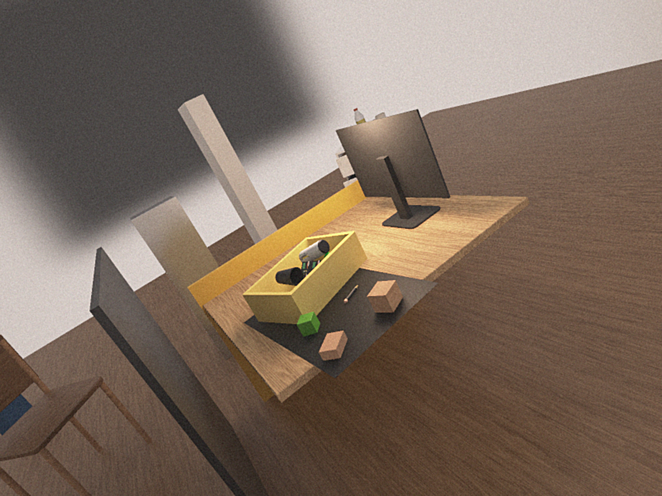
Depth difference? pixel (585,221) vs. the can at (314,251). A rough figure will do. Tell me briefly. Pixel (585,221) sits 0.8 m further back.
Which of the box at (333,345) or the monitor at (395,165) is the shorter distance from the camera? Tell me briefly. The box, by the look of it.
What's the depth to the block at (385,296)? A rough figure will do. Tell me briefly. Close to 1.2 m.
